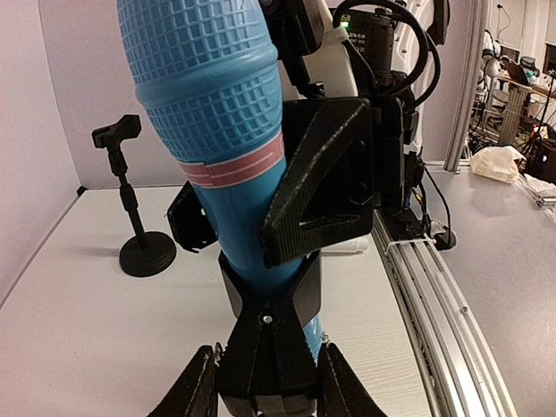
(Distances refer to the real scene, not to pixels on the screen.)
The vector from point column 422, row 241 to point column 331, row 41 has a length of 19 inches.
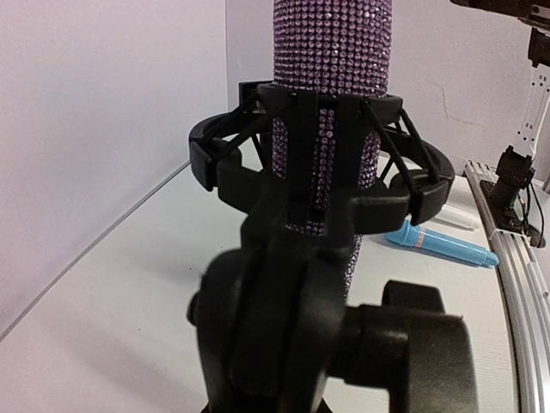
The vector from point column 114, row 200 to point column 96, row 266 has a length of 6 inches.
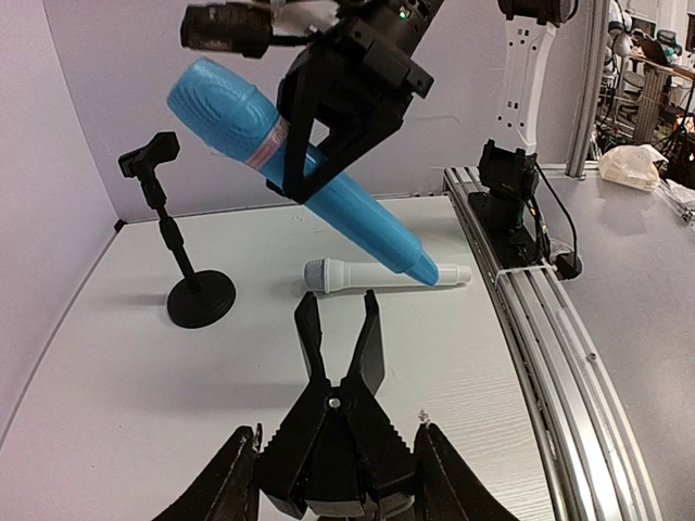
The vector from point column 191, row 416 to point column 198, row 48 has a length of 15 inches.
